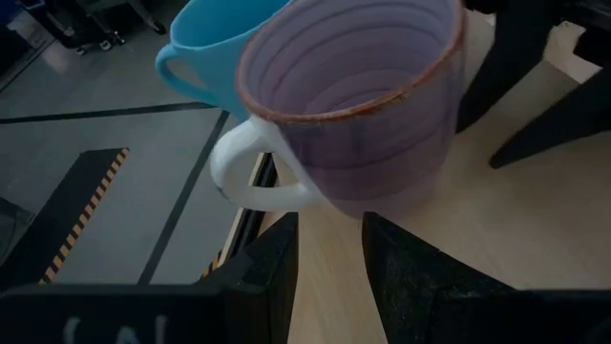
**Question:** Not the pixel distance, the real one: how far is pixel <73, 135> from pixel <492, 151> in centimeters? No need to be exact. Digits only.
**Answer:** 291

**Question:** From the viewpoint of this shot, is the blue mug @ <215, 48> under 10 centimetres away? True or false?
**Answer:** False

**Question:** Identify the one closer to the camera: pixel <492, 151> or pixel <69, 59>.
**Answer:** pixel <492, 151>

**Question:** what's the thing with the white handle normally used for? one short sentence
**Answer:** It's normally used for drinking hot drinks like coffee or tea.

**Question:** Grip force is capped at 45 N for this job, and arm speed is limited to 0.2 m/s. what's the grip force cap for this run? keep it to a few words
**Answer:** 45 N max

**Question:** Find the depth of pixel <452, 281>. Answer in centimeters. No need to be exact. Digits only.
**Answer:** 6

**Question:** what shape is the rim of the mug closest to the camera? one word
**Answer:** Round

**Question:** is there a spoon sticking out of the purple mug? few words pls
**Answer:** No, no spoon there.

